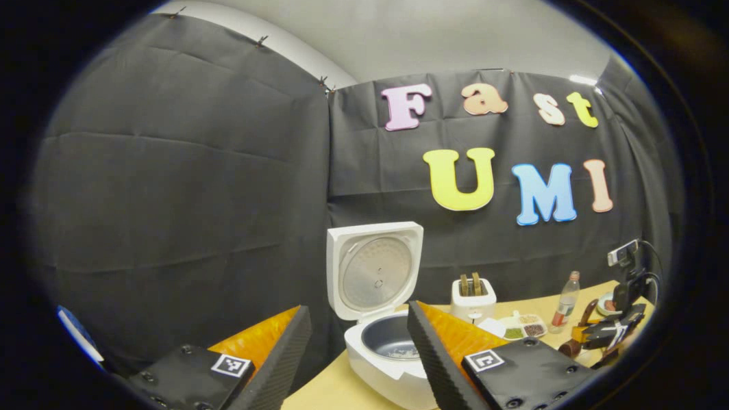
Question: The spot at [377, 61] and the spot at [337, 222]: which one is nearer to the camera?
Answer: The spot at [337, 222]

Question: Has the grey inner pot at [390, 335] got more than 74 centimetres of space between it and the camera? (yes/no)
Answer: No

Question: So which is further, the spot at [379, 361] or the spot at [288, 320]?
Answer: The spot at [379, 361]

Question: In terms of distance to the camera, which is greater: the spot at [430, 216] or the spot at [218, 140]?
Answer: The spot at [430, 216]

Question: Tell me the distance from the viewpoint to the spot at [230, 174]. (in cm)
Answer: 67 centimetres

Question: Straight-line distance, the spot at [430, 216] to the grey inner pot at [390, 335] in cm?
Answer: 65 centimetres

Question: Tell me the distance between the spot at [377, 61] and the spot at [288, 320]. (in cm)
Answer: 338 centimetres

